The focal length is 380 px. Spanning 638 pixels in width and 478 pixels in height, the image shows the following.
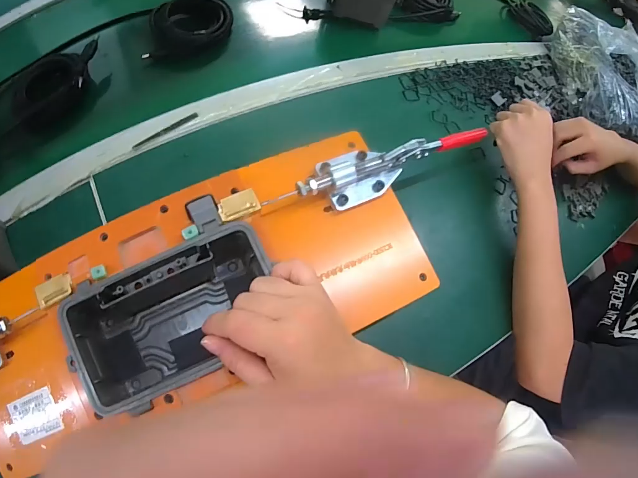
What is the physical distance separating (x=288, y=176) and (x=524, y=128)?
30.7cm

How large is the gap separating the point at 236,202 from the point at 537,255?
14.11 inches

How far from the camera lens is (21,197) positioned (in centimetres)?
36.1

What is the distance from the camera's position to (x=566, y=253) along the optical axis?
0.53m

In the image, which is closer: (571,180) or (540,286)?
(540,286)

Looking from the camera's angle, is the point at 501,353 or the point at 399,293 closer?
the point at 399,293

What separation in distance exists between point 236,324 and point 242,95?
1.082ft

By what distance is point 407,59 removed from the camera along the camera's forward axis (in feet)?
1.78

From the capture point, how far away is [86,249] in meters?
0.27

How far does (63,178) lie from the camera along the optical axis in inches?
14.96

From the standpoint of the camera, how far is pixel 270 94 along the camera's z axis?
47.3 cm

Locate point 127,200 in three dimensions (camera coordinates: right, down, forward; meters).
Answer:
(-0.222, -0.050, 0.404)

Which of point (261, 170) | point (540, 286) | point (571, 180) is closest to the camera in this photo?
point (261, 170)

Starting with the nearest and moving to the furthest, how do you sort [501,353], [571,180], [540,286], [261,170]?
[261,170] < [540,286] < [571,180] < [501,353]

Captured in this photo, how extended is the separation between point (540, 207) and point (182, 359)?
44.0cm

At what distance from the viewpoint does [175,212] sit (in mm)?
294

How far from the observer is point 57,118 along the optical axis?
0.40 meters

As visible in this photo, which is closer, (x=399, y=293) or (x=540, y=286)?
(x=399, y=293)

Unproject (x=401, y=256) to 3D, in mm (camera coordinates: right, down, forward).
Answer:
(78, 15, 354)

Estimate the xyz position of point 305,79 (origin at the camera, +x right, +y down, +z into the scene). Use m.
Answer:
(-0.017, -0.220, 0.493)

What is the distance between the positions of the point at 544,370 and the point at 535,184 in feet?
0.76

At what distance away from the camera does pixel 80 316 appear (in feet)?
0.90

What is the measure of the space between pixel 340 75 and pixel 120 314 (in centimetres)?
42.0
